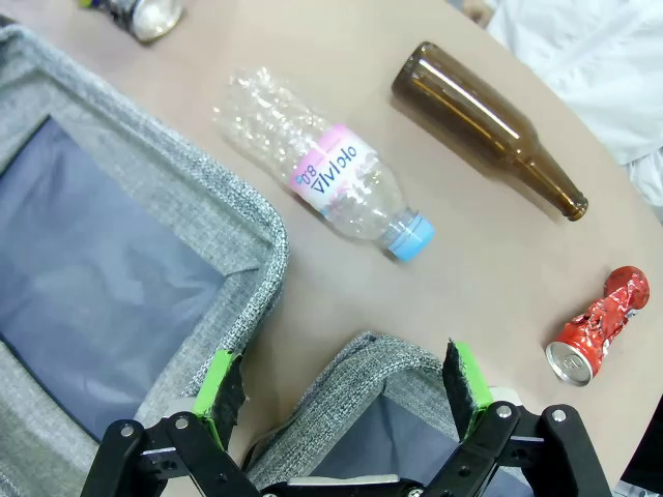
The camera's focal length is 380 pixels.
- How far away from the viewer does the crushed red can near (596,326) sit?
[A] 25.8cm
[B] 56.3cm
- [A] 25.8cm
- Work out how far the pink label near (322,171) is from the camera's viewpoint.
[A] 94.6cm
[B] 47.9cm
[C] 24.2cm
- [C] 24.2cm
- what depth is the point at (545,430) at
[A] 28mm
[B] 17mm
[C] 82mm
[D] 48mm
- [C] 82mm
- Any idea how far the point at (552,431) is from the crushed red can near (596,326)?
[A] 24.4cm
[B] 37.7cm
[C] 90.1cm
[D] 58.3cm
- [A] 24.4cm
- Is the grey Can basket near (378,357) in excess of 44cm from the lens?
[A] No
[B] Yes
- [A] No
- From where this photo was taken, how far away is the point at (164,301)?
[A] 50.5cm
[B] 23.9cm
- [B] 23.9cm
